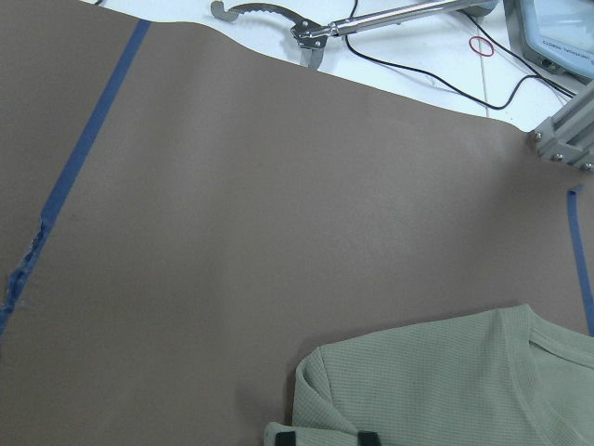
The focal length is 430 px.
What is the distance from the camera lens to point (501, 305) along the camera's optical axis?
1.053 feet

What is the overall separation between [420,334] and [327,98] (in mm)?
208

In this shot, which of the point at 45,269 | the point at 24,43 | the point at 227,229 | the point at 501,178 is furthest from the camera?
the point at 501,178

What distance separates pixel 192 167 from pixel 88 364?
0.143 m

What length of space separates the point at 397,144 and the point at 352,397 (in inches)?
8.24

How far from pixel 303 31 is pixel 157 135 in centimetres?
30.4

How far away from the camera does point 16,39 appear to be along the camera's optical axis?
319 millimetres

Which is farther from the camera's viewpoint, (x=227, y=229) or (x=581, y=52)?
(x=581, y=52)

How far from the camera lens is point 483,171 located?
1.241ft

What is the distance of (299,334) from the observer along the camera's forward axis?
0.893 feet

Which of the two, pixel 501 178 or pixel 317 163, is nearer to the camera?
pixel 317 163

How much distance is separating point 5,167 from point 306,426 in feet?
0.806

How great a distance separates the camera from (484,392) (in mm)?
285

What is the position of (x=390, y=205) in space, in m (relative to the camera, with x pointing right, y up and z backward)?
(0.072, 0.015, -0.336)

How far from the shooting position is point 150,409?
0.233m

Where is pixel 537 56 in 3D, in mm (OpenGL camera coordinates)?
(371, 261, -663)

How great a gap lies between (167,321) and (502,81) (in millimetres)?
596

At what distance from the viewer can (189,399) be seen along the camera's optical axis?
240 millimetres

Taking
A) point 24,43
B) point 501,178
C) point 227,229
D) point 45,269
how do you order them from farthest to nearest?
point 501,178 → point 24,43 → point 227,229 → point 45,269

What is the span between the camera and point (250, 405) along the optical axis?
247 millimetres

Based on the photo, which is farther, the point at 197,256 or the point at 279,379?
the point at 197,256

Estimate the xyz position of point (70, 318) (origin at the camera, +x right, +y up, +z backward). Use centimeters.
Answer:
(-12.8, -5.2, -24.3)

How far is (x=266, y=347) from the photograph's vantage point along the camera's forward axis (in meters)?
0.264
